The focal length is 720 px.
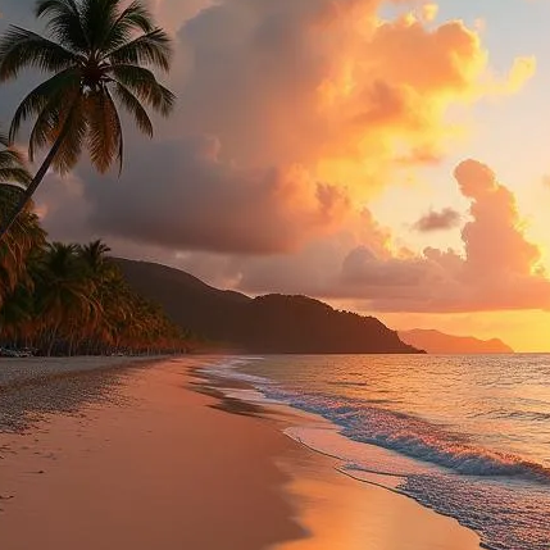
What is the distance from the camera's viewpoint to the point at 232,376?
203ft

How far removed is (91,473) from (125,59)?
59.6 feet

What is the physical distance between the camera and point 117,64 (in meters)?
25.5

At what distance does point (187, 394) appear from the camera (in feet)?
110

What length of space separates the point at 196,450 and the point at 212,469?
230cm

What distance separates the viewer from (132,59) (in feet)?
84.4

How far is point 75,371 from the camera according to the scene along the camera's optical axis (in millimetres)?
46424

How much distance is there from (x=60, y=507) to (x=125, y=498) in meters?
1.11

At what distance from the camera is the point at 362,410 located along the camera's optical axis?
29.0m

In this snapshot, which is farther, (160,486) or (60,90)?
(60,90)

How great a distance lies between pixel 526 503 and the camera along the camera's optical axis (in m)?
11.4

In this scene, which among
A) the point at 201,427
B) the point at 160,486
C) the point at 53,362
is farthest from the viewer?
the point at 53,362

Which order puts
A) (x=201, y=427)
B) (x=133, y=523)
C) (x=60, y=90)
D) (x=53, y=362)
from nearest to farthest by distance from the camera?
1. (x=133, y=523)
2. (x=201, y=427)
3. (x=60, y=90)
4. (x=53, y=362)

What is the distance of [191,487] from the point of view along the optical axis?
10.7m

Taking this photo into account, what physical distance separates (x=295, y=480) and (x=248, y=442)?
467cm

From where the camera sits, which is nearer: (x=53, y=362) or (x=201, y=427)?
(x=201, y=427)

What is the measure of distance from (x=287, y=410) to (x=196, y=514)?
20.2m

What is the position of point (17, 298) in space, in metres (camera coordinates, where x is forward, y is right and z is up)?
(58.67, -19.24, -1.78)

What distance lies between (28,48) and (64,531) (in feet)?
71.3

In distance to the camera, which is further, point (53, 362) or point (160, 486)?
point (53, 362)

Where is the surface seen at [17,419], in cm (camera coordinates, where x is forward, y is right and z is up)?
(1605, -526, -303)

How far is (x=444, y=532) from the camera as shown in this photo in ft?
30.4

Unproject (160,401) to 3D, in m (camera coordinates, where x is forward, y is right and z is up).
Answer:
(27.09, -3.97, -4.61)
